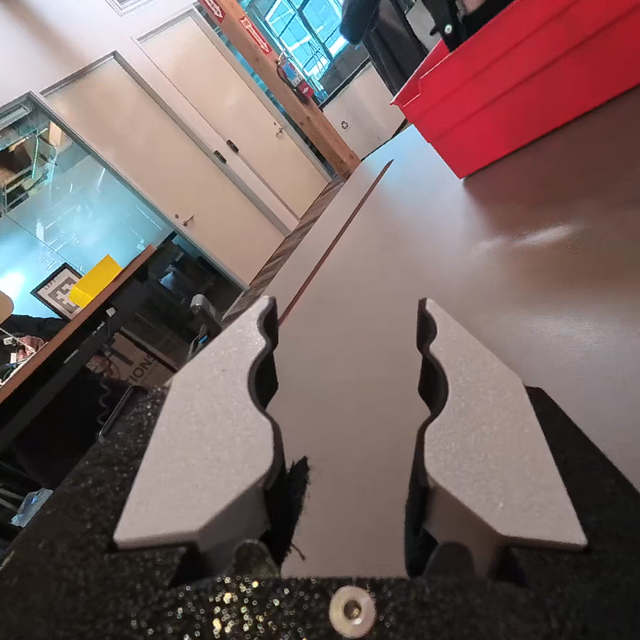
Question: By how much does the camera's distance to the spot at <257, 276> exceed its distance to the spot at <18, 376> in m? Round it. Return JSON.
Answer: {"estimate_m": 3.2}

Question: Distance from the spot at <239, 283> to the spot at <63, 317> in m? Round it. Return JSON.
Answer: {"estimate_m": 2.2}

Question: Distance from the spot at <18, 376> to the spot at <257, 276> in m? Round it. Return JSON.
Answer: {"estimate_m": 3.3}

Question: distance camera the spot at <63, 317>
[m] Round it. Return JSON.
Answer: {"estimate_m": 2.3}

Question: So how far is the spot at <442, 432> from the spot at <267, 57> in m? Round it. Return JSON.
Answer: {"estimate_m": 4.0}

Question: What's the distance to the spot at <239, 283> from the camera position in m? Round it. Return JSON.
Answer: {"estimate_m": 4.4}

Question: Estimate how far from the lens the spot at <267, 57> is. [m] Round it. Return JSON.
Answer: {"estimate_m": 3.4}

Question: Where along the depth axis is the spot at <377, 166>, counting from the camera in m? Round it. Return JSON.
Answer: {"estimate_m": 0.7}

